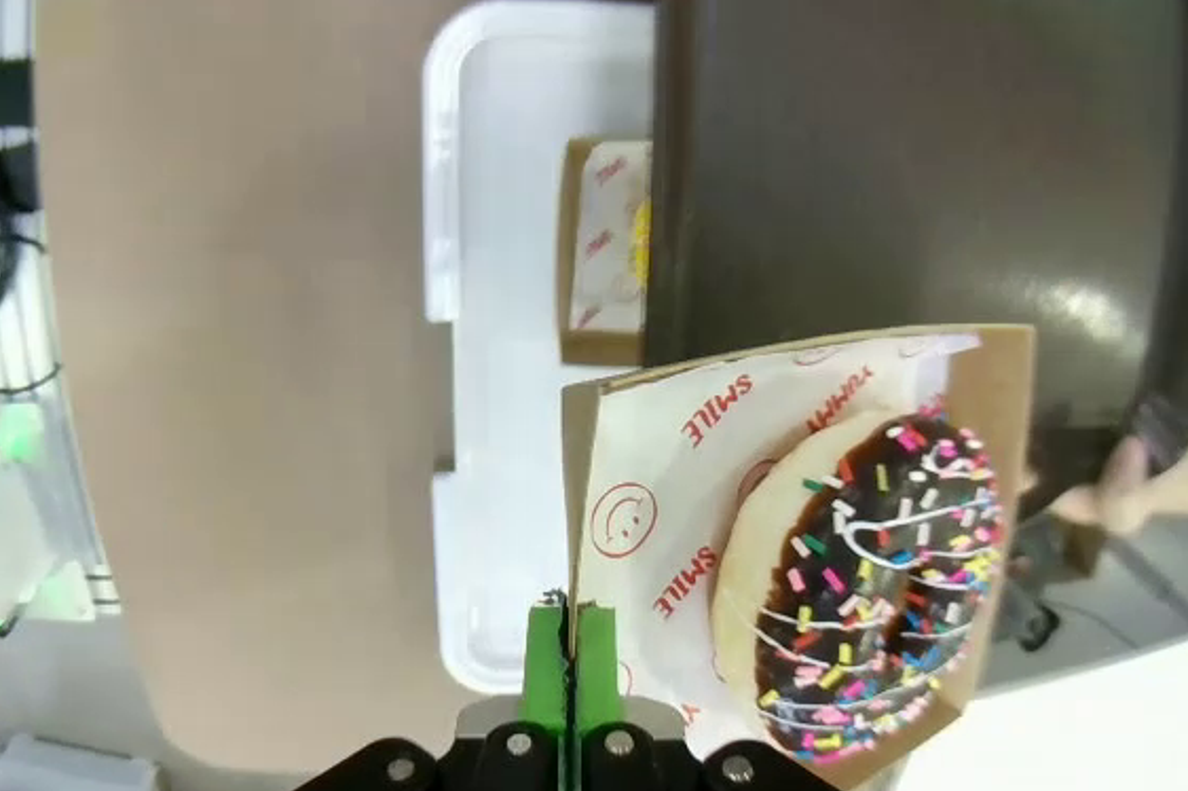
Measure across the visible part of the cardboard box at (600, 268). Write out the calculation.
Real size ≈ 13.6 cm
Endpoints: (597, 365), (606, 141)
Size in pixels = √((606 - 597)² + (365 - 141)²) = 224 px
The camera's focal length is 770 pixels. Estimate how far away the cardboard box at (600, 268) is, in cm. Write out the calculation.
Distance from the camera = focal length × real size / size in pixels = 770 × 13.6 / 224 = 46.8 cm
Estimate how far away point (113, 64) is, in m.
0.377
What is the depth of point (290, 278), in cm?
44.6
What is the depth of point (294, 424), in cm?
48.6
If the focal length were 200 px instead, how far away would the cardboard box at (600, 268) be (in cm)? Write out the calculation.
Distance from the camera = focal length × real size / size in pixels = 200 × 13.6 / 224 = 12.1 cm
